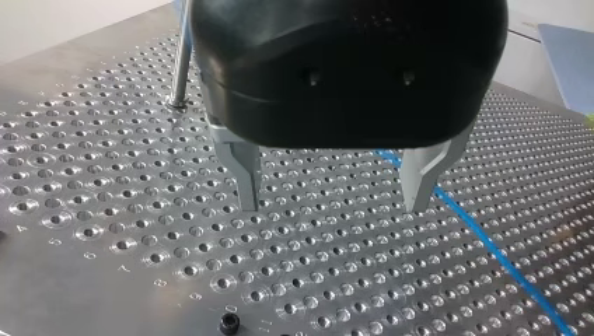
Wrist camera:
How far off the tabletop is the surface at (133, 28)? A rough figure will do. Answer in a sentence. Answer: It's 0 cm up.
